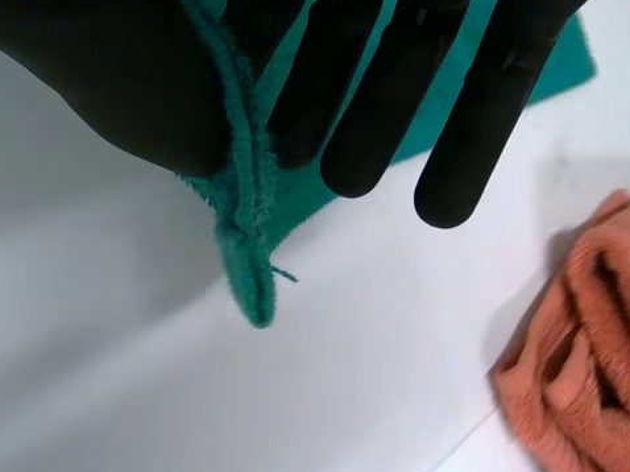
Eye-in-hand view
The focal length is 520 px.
the folded orange terry towel at (620,373) / pixel (25,423) distance: 29.6 cm
the folded orange terry towel at (620,373) observed depth: 29.9 cm
measured depth of pixel (25,423): 17.6 cm
pixel (78,343) depth from viewpoint: 18.4 cm
